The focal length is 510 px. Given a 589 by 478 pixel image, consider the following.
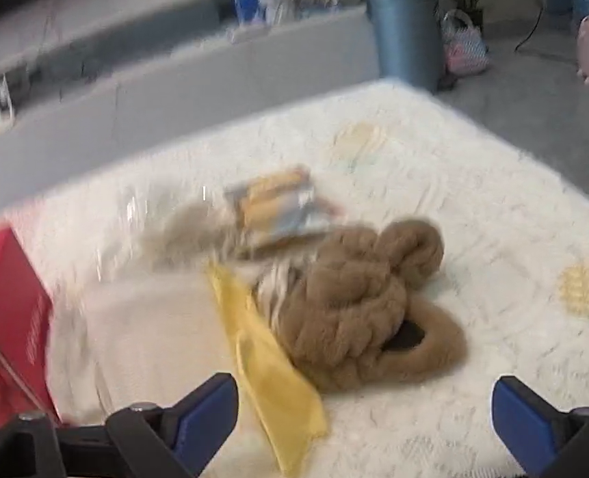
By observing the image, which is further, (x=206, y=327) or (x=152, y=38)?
(x=152, y=38)

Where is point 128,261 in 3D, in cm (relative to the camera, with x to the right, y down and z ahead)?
(-11.8, 1.5, 35.1)

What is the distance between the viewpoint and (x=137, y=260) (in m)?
0.351

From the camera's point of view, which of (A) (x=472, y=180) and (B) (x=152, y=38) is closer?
(A) (x=472, y=180)

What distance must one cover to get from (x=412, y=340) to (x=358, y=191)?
21.0 centimetres

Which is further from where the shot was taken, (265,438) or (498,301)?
(498,301)

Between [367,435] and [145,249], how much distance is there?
19.9 centimetres

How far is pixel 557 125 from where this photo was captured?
1371mm

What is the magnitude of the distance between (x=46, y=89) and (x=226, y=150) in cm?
156.5

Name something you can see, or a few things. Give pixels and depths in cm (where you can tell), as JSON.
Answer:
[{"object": "small blue-and-orange wrapped pack", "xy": [276, 208], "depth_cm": 41.7}, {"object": "white lace-patterned cover", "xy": [546, 239]}]

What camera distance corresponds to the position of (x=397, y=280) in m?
0.321

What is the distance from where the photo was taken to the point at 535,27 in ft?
7.025

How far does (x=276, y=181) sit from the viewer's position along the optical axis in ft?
1.486

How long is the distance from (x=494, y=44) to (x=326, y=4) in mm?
842

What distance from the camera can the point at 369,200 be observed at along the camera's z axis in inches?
18.25

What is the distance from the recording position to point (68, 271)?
19.40 inches

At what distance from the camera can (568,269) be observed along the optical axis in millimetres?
332

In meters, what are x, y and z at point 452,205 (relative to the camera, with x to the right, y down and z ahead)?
(0.135, -0.030, 0.428)
